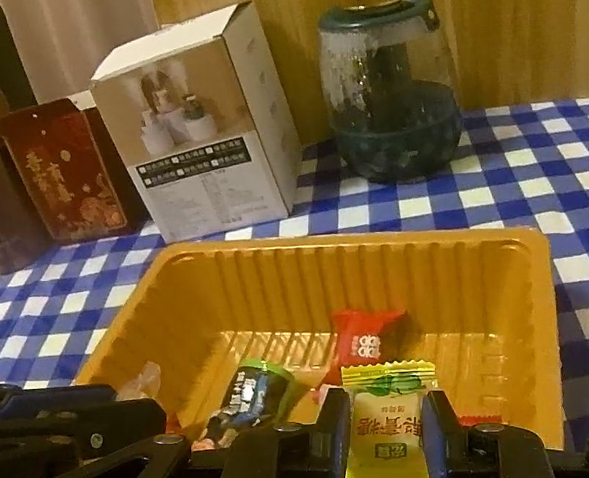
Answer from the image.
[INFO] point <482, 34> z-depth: 0.530 m
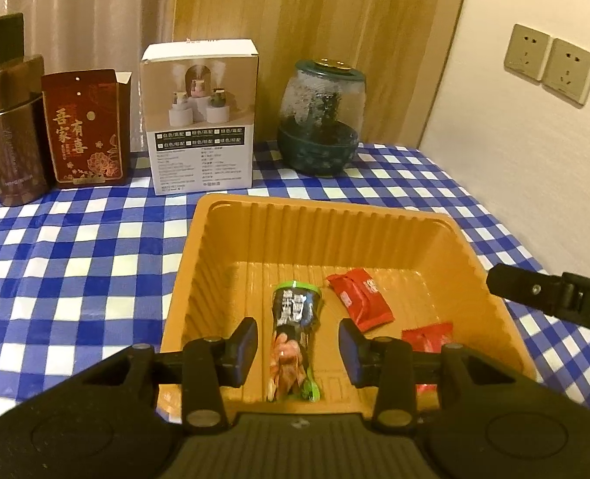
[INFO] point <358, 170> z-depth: 0.524 m
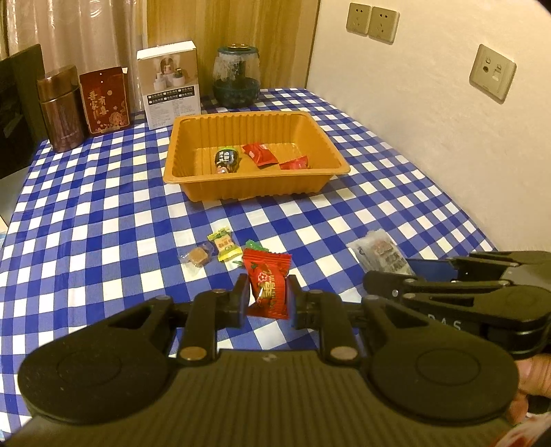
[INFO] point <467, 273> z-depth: 0.150 m
